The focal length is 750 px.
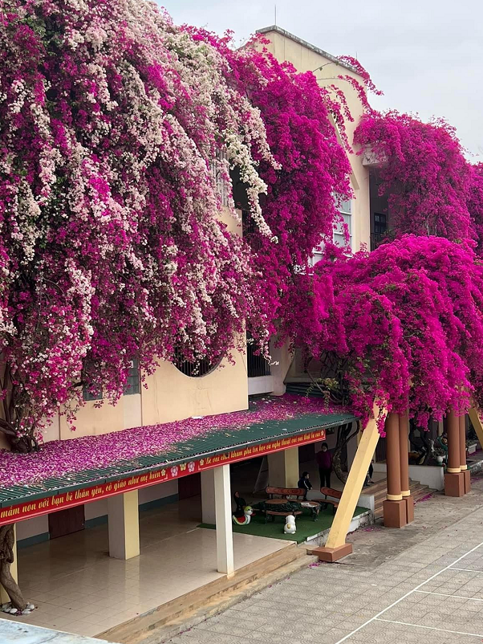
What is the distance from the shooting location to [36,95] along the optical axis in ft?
31.7

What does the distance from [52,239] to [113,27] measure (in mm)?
3186

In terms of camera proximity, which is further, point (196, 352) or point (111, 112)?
point (196, 352)

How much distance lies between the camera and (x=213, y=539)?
15.4 meters

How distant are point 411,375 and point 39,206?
33.8 ft

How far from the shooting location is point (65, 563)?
13.7 meters

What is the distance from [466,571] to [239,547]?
443 centimetres

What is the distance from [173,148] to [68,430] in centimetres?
472

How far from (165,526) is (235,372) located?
3877 mm

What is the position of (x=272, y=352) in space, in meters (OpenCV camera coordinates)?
(0.79, 0.77, 18.92)

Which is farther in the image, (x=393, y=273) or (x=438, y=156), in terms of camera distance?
(x=438, y=156)

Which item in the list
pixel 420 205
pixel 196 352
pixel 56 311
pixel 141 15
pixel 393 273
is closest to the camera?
pixel 56 311

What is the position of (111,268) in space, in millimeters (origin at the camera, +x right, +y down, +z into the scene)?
(-1814, -744, 10507)

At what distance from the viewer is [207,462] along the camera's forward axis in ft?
40.8

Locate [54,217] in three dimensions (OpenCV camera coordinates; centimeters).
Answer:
(-246, -138, 994)

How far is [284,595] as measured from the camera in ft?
42.2

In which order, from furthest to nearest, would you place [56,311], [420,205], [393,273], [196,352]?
1. [420,205]
2. [393,273]
3. [196,352]
4. [56,311]

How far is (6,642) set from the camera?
283 centimetres

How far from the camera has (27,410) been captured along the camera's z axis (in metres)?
10.6

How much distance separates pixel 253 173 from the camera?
14.2 meters

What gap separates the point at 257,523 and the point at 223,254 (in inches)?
254

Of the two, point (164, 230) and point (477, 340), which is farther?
point (477, 340)

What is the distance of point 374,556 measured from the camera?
50.2ft
